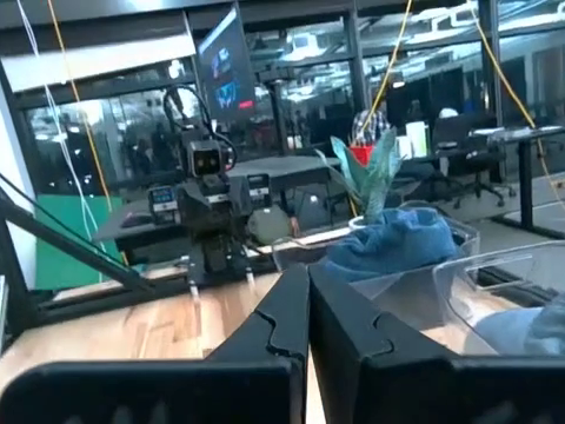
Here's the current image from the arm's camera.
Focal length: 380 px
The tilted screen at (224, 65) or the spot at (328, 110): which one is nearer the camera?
tilted screen at (224, 65)

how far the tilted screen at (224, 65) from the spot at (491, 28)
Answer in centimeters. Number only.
361

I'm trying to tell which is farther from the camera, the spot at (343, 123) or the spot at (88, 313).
spot at (343, 123)

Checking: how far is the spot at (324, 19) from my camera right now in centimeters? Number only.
356

